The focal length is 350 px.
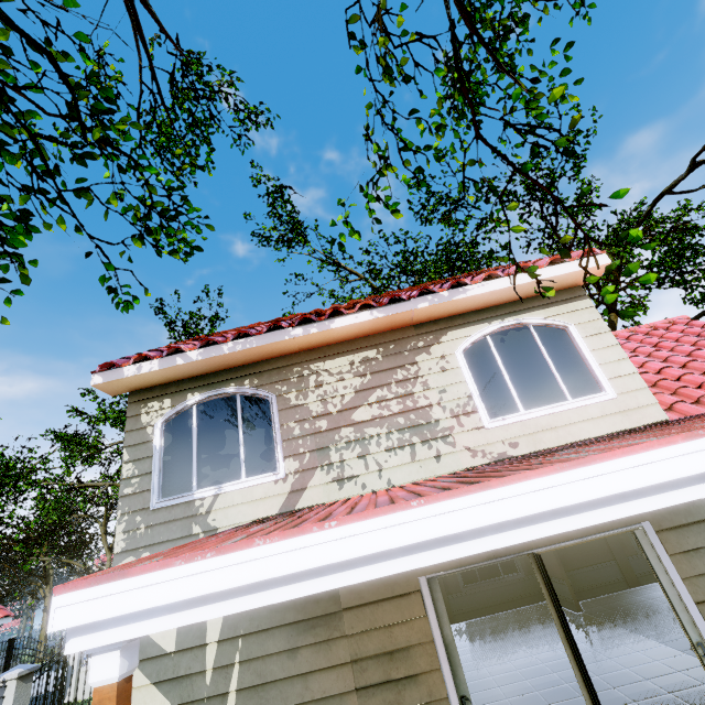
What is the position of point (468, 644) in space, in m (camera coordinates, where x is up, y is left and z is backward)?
(-7.01, -2.79, -8.45)

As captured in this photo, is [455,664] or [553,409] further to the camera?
[553,409]

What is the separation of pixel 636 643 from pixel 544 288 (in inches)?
290

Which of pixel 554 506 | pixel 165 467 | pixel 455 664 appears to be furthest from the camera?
pixel 165 467

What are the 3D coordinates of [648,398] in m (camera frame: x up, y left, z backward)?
(-0.67, -4.32, -5.14)

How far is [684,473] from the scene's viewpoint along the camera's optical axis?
1.84 m

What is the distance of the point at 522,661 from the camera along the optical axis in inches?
271

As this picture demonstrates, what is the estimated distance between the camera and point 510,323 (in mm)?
5926

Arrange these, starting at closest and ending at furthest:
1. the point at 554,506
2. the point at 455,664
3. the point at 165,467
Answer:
the point at 554,506 < the point at 455,664 < the point at 165,467

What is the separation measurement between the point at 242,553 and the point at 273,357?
172 inches

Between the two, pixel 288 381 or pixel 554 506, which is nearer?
pixel 554 506

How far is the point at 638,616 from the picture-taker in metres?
7.69

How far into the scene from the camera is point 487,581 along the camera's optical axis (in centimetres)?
1086

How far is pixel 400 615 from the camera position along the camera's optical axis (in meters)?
4.26

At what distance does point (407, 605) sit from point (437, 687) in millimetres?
806

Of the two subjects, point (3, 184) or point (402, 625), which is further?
point (402, 625)

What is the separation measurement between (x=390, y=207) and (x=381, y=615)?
4.99 meters

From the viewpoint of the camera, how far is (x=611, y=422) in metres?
5.04

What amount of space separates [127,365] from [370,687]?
553 centimetres

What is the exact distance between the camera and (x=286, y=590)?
6.09 ft

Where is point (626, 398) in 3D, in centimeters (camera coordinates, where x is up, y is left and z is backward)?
(-67, -403, -518)

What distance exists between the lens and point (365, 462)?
16.8ft

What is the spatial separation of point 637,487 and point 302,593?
1829 mm
